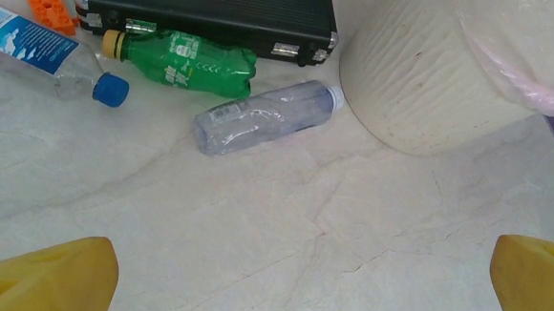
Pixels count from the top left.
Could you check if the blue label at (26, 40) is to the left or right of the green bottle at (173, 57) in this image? left
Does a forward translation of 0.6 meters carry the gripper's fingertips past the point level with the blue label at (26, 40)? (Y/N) Y
